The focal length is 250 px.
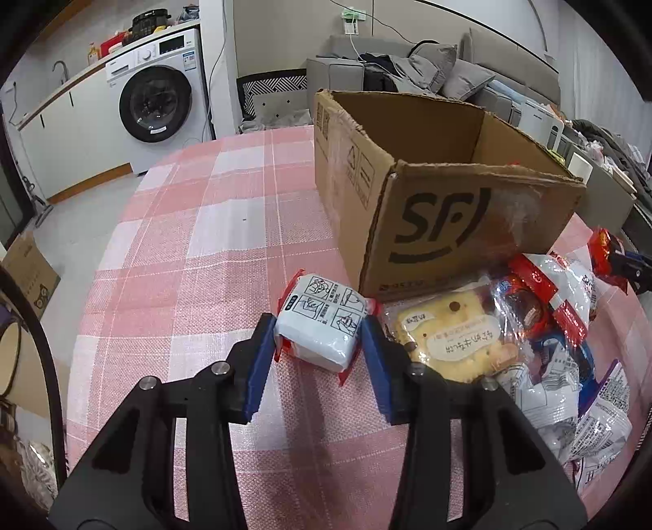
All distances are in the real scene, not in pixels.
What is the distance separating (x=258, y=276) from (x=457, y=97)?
6.681 feet

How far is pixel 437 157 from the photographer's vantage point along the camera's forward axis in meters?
0.29

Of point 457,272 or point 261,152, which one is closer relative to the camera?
point 457,272

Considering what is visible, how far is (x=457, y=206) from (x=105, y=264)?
35.7cm

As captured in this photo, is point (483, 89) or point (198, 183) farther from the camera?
point (483, 89)

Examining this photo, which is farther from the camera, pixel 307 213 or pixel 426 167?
pixel 307 213

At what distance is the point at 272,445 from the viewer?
12.4 centimetres

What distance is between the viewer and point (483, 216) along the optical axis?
135 mm

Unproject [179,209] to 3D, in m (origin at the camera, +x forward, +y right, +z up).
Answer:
(0.293, -0.185, 0.062)

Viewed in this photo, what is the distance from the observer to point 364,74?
1.31 m

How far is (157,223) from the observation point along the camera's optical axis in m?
0.28

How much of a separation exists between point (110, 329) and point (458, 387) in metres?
0.27

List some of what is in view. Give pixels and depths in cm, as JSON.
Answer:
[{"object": "SF cardboard box", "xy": [448, 211], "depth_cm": 12.8}, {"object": "yellow cake packet", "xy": [452, 338], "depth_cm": 14.5}, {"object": "washing machine", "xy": [156, 101], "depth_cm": 124.2}, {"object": "pink checked tablecloth", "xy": [203, 264], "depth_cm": 22.8}]

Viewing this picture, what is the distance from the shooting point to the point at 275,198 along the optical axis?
0.30m

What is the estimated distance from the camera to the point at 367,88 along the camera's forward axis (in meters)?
1.36

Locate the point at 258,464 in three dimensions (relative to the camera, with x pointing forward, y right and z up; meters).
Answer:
(0.113, -0.037, -0.130)

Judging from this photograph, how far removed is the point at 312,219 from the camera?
273 mm

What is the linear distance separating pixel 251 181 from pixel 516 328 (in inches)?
13.74
